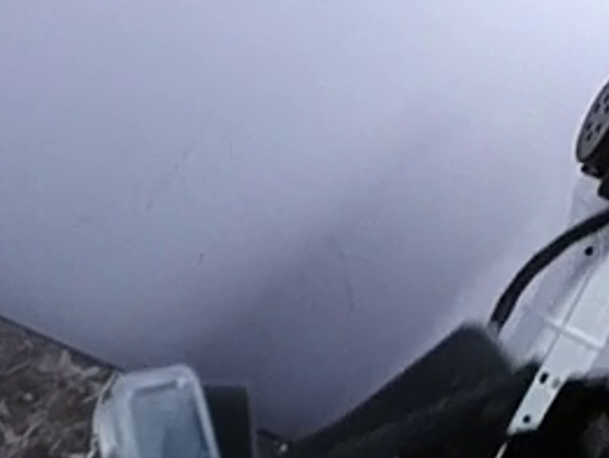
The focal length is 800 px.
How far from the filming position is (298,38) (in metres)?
0.697

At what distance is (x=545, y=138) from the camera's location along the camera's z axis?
2.294ft

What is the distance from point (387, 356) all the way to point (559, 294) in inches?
11.70

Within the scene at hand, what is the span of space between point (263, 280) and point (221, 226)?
6.4 cm

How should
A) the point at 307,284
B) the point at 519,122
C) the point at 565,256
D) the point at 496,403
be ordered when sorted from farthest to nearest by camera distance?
the point at 307,284 > the point at 519,122 > the point at 565,256 > the point at 496,403

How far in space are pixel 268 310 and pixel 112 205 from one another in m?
0.179

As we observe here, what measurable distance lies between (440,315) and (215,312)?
216 mm

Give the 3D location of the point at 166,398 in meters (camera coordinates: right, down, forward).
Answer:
(-0.014, 0.017, 0.080)

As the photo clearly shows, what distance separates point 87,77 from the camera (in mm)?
719

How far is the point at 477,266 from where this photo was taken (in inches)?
28.88

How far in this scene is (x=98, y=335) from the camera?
0.780 metres

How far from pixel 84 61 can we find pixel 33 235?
7.14 inches

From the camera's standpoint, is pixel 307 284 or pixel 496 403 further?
pixel 307 284

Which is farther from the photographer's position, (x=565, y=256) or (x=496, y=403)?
(x=565, y=256)

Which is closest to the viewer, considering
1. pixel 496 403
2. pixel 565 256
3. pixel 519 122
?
pixel 496 403

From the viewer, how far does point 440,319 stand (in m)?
0.749

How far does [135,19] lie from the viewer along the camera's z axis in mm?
704

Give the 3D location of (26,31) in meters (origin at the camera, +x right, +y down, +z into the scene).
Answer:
(-0.256, -0.193, 0.712)

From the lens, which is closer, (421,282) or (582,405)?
(582,405)

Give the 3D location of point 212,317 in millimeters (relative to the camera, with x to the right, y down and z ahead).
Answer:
(-89, 85, 766)

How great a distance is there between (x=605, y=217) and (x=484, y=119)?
25.1cm

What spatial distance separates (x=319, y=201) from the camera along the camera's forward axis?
2.399 ft

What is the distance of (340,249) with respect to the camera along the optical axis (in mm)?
741
